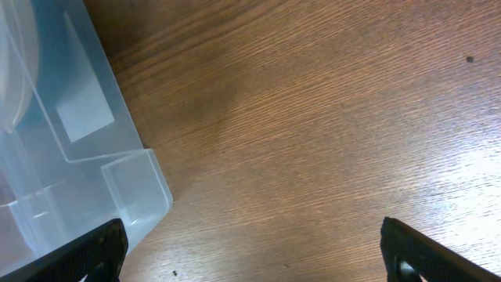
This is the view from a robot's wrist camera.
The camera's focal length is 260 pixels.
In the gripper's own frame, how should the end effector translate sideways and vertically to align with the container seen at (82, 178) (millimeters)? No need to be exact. Move the gripper 200 mm left and 97 mm down.
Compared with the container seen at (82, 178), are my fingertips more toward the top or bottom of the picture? The fingertips are closer to the bottom edge than the container seen at (82, 178).
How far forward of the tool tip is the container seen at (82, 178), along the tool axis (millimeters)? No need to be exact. It's 183 mm.
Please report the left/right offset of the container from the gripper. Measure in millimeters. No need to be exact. It's 200 mm left.
